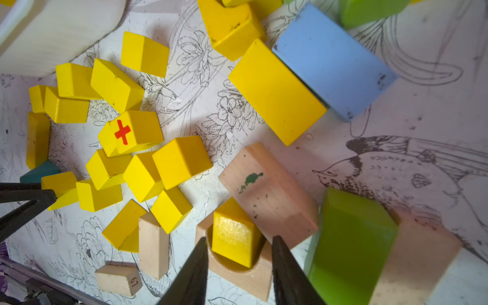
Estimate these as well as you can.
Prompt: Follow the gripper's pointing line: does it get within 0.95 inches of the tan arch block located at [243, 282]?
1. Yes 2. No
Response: 2

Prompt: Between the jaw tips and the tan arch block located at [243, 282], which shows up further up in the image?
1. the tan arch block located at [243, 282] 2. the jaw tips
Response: 2

